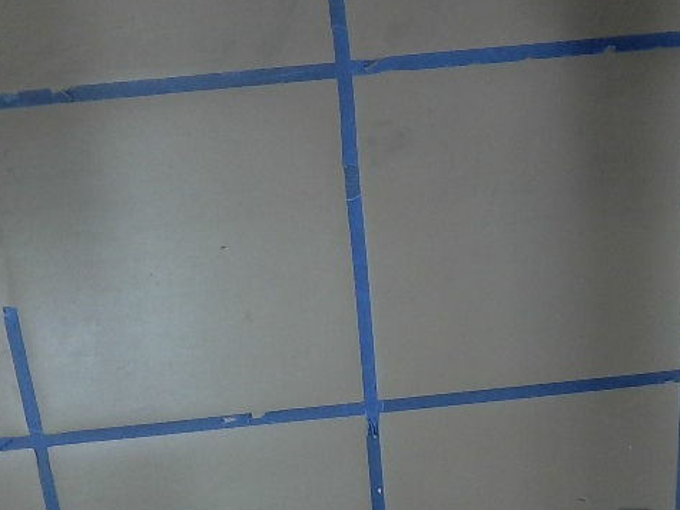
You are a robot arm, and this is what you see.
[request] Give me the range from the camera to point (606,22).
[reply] Point (606,22) has a depth from the camera of 44 cm.
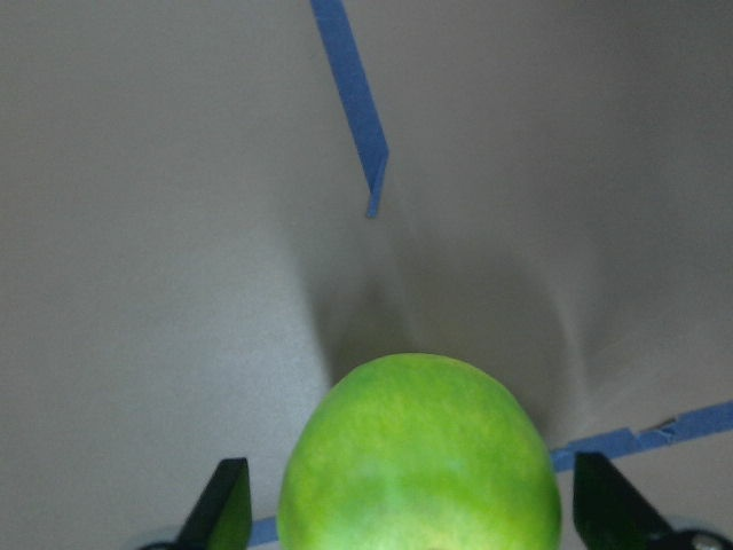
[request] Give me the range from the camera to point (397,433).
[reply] Point (397,433) has a depth from the camera of 13 cm.
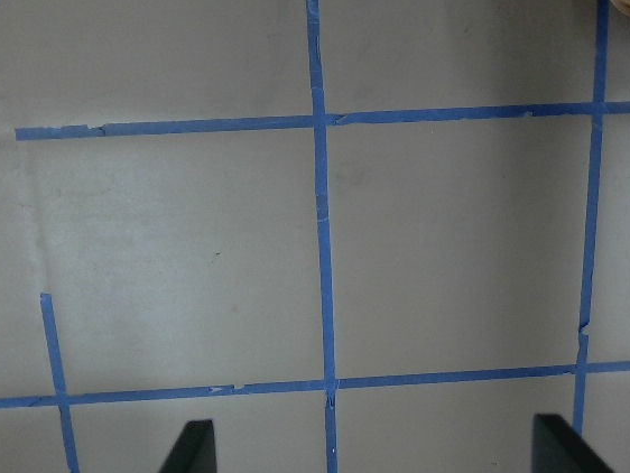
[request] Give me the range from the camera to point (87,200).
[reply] Point (87,200) has a depth from the camera of 45 cm.
